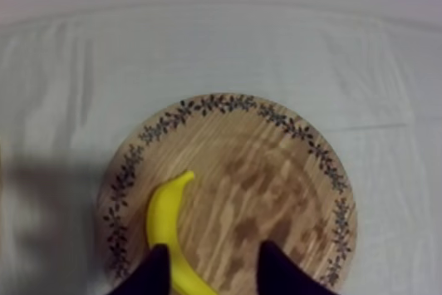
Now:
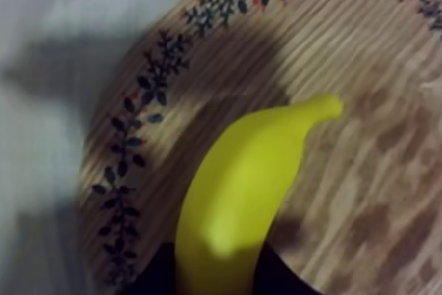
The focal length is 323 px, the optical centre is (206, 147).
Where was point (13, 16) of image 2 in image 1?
[58, 126]
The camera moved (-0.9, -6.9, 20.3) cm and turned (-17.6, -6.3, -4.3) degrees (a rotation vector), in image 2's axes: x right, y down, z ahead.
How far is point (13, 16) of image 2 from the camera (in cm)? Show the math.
Match in image 1: (58, 126)
Lens distortion: too large to triangulate
Depth by eye ≈ 18.6 cm
